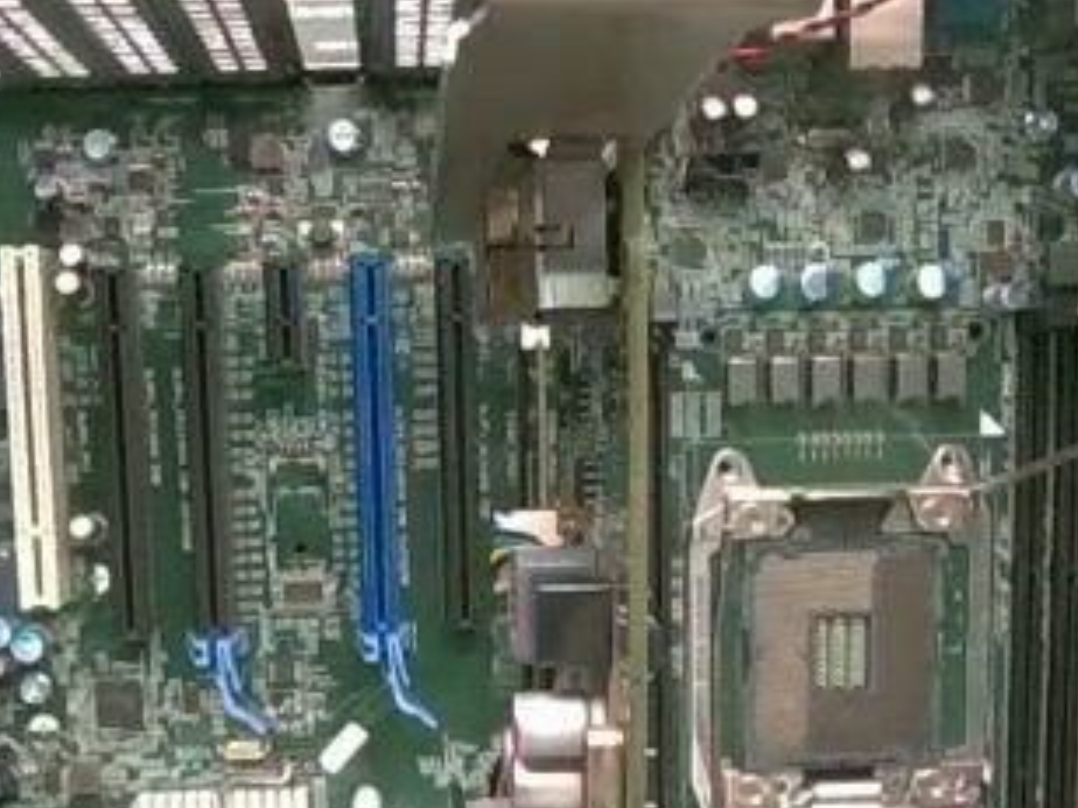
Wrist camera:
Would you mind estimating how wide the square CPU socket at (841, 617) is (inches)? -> 1.9 in
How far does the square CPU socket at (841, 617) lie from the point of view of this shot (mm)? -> It's about 349 mm away.
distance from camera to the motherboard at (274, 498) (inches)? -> That's 13.5 in.
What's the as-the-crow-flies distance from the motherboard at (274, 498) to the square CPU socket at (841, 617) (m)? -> My estimate is 0.146 m.
